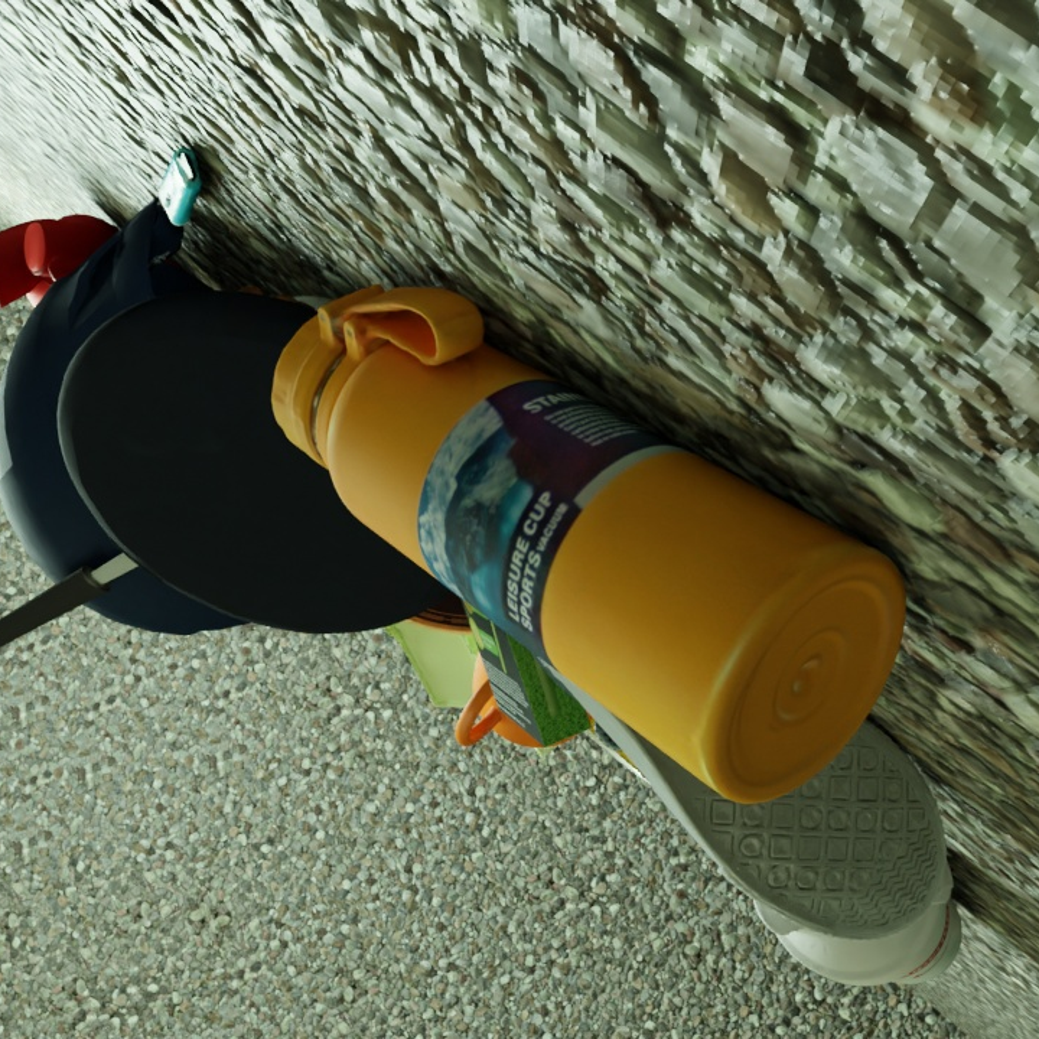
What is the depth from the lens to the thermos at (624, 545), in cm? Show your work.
Edge pixels: (318, 310), (863, 720)
Physical span parallel to the image plane ≈ 21.5 cm
Span in pixels = sqrt((863 - 318)^2 + (720 - 310)^2) = 682 px
Focal length ≈ 1320 px
Distance = focal length * physical span / span in pixels = 1320 * 21.5 / 682 = 41.6 cm
